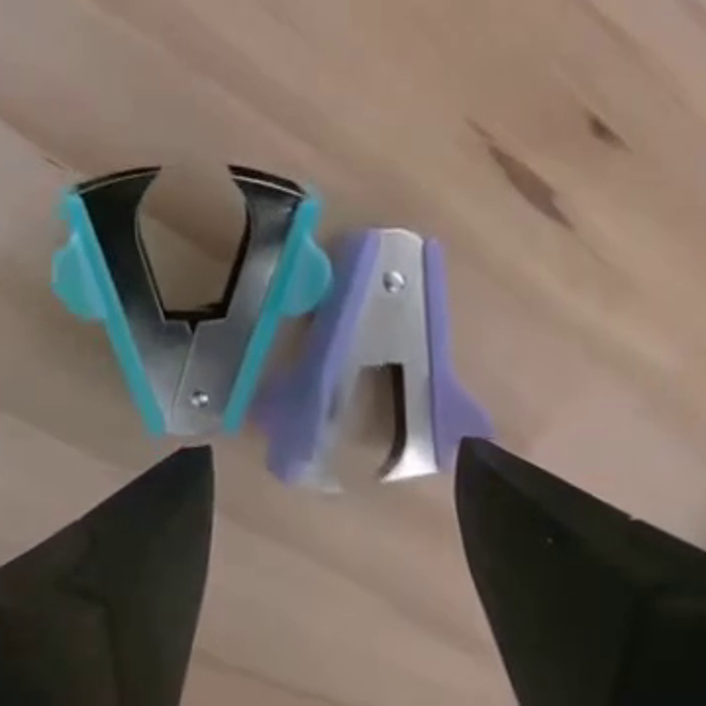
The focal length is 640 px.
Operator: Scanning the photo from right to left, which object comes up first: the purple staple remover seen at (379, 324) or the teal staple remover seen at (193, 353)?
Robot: the purple staple remover
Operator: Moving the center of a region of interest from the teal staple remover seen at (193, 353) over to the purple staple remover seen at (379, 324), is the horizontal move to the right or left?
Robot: right
